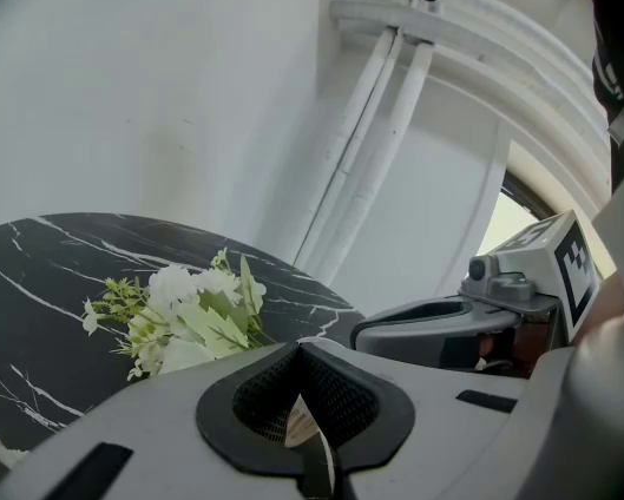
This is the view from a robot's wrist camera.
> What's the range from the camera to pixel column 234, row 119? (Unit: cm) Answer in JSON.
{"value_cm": 49.8}
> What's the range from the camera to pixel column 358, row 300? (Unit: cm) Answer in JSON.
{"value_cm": 89.1}
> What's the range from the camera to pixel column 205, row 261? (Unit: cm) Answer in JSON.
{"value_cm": 31.7}
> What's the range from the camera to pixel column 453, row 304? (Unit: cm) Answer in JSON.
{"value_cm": 12.5}
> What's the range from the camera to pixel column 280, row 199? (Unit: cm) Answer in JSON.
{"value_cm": 92.5}
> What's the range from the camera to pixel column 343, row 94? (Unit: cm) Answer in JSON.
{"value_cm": 81.6}
